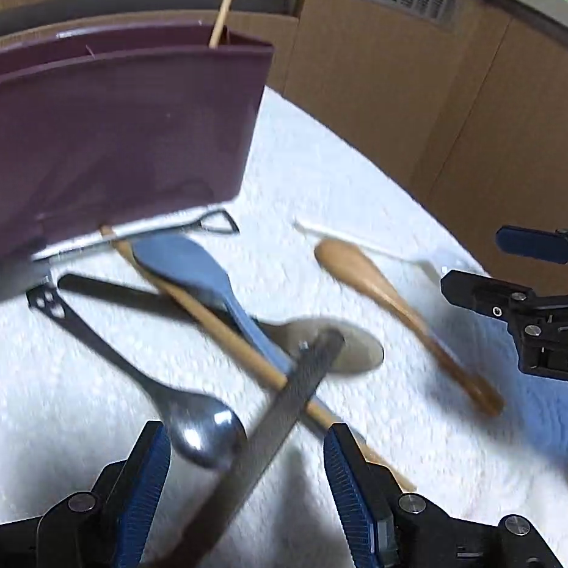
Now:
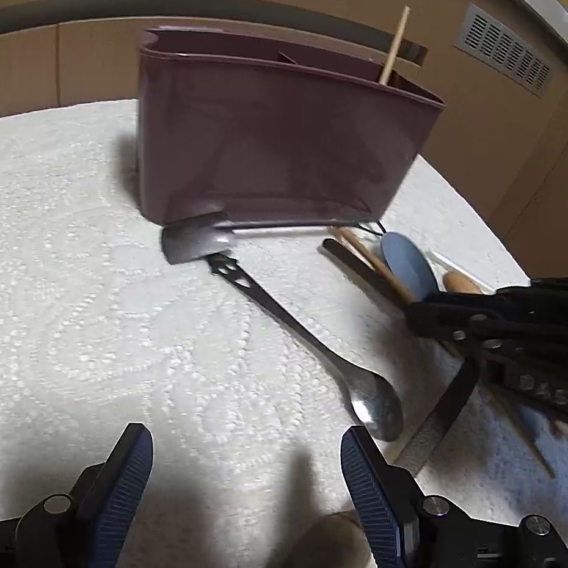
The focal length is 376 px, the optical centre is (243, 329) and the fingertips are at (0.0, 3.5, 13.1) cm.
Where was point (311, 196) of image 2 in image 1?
[139, 196]
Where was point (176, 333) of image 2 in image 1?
out of view
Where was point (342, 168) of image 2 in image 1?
[173, 154]
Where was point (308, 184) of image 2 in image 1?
[134, 183]
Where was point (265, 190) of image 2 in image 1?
[85, 203]
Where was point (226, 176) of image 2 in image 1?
[41, 198]
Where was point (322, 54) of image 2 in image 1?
[137, 32]
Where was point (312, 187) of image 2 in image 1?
[138, 186]
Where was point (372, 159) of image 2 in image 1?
[207, 134]
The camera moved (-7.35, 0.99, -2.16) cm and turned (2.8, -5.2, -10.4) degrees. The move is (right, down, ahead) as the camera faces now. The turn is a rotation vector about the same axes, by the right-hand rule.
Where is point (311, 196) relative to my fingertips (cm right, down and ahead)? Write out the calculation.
In image 1: (139, 196)
Lens distortion: too large to triangulate
Depth by eye ≈ 22.8 cm
Right of the camera ≈ 4.4 cm
Down from the camera ≈ -8.5 cm
Offset = (right, down, depth) - fingertips = (4.4, -8.5, 22.8) - (0.0, 3.5, 13.1) = (4.4, -12.0, 9.7) cm
Between the fingers? no
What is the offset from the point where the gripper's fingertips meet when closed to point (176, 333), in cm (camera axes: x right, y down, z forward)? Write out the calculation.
In image 1: out of view, so can't triangulate
Depth by eye ≈ 17.5 cm
Right of the camera = (x - centre x) × depth / focal length = (176 - 243) × 17.5 / 376 = -3.1 cm
Down from the camera = (y - centre y) × depth / focal length = (333 - 329) × 17.5 / 376 = 0.2 cm
Offset = (right, down, depth) - fingertips = (-3.1, 0.2, 17.5) - (0.0, 3.5, 13.1) = (-3.1, -3.3, 4.4) cm
Between the fingers? no
